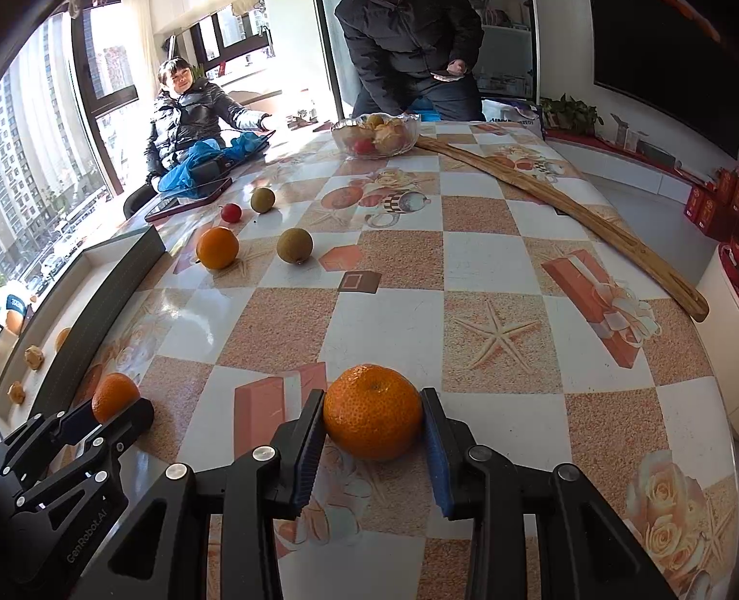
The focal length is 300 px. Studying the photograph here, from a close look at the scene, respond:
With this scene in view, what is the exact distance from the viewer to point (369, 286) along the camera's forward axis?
0.185 m

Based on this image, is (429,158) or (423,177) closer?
(423,177)

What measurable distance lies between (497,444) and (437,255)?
0.130m

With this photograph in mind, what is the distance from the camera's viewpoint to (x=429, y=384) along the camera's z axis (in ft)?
0.432

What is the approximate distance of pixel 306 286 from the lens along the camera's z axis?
19.4cm

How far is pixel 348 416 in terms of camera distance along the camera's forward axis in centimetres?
9.6

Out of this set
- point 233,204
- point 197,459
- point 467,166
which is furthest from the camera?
point 467,166

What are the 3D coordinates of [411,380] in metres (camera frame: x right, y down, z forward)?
(0.019, 0.038, 0.135)

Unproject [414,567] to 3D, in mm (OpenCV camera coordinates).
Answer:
(16, 97, 75)

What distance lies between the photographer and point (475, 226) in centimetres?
21.9

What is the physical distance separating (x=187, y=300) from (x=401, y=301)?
0.166m

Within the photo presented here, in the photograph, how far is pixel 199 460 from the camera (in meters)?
0.114

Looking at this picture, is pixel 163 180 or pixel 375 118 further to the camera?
pixel 163 180

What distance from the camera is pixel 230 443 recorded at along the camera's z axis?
120 millimetres

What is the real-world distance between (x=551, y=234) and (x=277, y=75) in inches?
66.43

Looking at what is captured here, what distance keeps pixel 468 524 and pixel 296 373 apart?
108 mm

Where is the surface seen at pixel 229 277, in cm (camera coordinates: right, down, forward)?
(-11.0, -1.9, 21.6)

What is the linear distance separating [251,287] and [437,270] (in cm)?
13.0

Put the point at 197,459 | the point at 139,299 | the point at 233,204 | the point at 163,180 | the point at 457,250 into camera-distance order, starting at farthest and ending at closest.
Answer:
the point at 163,180
the point at 233,204
the point at 139,299
the point at 457,250
the point at 197,459

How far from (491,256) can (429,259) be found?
4.4 cm

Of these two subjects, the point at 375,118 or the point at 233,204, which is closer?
the point at 233,204

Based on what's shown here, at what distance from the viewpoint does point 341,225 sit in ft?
0.803

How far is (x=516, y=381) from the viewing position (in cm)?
12.5
